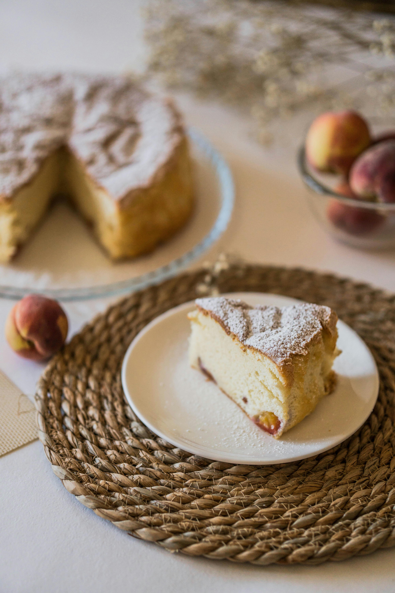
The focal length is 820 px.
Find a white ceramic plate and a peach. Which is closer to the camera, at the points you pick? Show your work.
White ceramic plate: at (221, 417), depth ≈ 58.4 cm
Peach: at (336, 141), depth ≈ 76.5 cm
Depths: 58.4 < 76.5
Answer: white ceramic plate
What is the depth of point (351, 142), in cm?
76.4
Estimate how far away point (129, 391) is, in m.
0.589
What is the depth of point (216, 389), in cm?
60.7
